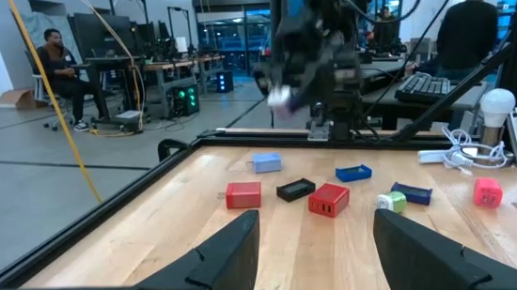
Prompt: how far forward along the tool axis is the red block @ [329, 199] relative to the finger tips
(A) 52.3in
(B) 12.6in
(C) 106.3in
(D) 25.7in
Response: B

Prompt: Should the end effector go left or right so it's aligned with the red block @ [329, 199]?
(A) left
(B) right
Response: B

